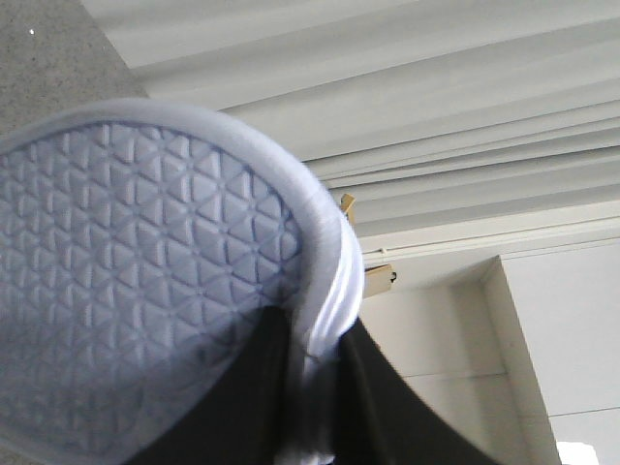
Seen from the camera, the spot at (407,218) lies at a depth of 1.27 metres.
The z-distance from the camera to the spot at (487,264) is 1.61 metres.
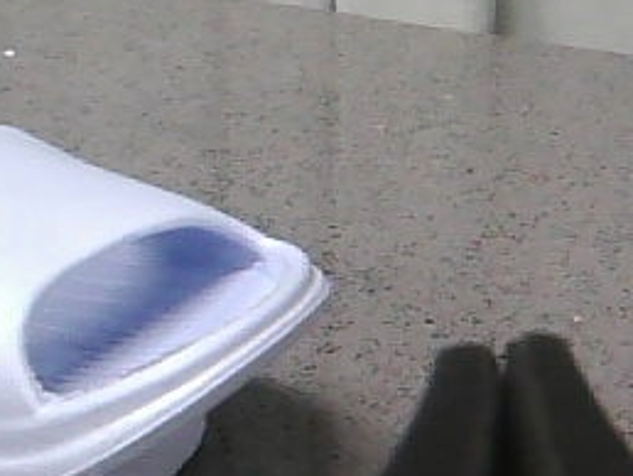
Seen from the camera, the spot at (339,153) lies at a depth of 0.54 metres.
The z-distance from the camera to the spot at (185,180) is 0.52 metres.
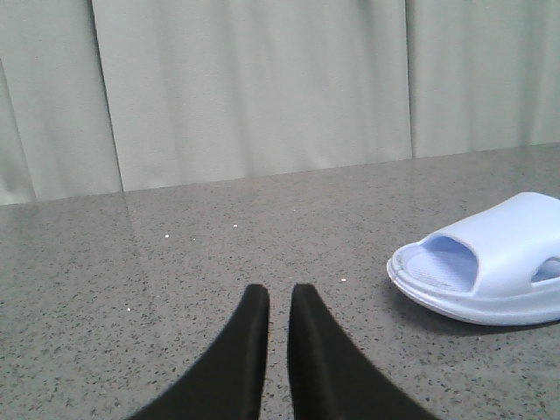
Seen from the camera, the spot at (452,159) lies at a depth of 0.64 metres.
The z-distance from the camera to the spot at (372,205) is 0.49 metres.
